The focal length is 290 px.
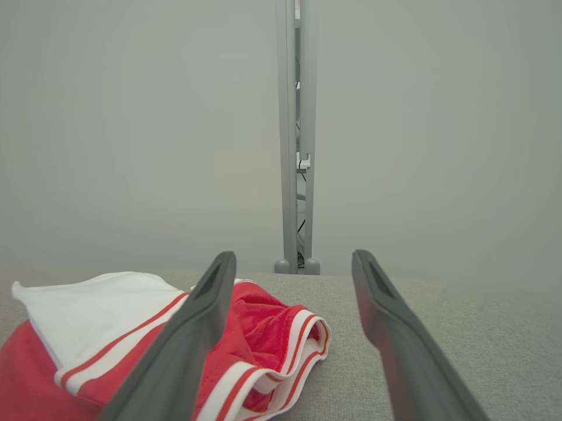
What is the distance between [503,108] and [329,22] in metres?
0.377

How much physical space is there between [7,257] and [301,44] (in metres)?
0.934

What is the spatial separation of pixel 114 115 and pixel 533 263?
1000 mm

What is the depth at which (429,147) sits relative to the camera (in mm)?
593

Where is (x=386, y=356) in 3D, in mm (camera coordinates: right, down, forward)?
(27, 38, 74)

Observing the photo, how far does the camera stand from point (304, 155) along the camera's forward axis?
64.0 cm

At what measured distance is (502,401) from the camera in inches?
8.54

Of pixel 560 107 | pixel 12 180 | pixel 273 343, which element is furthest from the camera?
pixel 12 180

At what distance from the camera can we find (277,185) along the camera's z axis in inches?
25.96

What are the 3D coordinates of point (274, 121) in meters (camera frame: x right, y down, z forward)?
(-0.015, -0.187, 0.617)

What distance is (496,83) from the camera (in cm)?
53.4

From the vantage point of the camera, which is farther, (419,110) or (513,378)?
(419,110)

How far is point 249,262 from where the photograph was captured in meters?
0.729

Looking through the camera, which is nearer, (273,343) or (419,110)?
(273,343)

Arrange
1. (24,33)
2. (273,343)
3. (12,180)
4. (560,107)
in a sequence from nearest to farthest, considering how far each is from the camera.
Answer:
(273,343)
(560,107)
(24,33)
(12,180)

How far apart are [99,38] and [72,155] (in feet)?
0.873

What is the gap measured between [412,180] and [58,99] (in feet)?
2.607

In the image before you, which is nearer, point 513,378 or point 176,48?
point 513,378

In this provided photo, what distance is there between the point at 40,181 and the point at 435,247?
0.954 meters

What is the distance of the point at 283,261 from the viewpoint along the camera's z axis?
2.369 ft

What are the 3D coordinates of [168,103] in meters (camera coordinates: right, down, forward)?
(-0.239, -0.227, 0.623)

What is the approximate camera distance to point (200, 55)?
1.923 feet

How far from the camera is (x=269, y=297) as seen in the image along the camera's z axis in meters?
0.255
